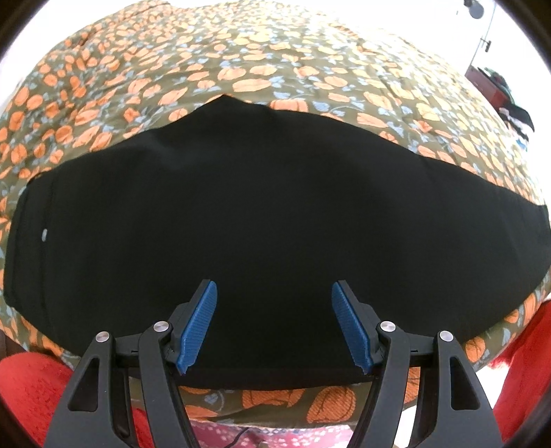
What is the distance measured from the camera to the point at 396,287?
5.12 inches

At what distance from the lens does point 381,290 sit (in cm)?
13.0

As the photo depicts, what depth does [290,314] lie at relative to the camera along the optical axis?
4.87 inches

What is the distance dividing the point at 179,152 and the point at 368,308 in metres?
0.185

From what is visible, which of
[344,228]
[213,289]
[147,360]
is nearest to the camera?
[147,360]

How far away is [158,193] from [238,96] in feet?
0.564

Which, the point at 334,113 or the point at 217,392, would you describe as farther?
the point at 334,113

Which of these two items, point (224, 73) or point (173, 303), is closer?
point (173, 303)

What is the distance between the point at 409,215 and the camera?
0.506 feet

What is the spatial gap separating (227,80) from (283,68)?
3.86 inches

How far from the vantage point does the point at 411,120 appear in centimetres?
25.2

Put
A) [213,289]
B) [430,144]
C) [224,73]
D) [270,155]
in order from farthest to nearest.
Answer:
[224,73] > [430,144] > [270,155] > [213,289]

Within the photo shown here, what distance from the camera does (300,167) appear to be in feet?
0.557

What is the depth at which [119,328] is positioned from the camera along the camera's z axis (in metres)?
0.109

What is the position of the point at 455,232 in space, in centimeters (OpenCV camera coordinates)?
(16.6, 0.7, 14.8)

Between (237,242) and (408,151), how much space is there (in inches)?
7.71

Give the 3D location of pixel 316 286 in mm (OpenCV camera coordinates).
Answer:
(26, 39, 131)

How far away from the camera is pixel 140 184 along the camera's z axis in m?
0.157

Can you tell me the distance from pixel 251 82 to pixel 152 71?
235mm

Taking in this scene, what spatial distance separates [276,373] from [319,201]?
0.397 ft

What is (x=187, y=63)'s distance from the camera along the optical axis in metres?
0.304

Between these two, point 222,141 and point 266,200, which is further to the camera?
point 222,141

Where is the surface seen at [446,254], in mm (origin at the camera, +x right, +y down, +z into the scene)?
(145, 25, 139)
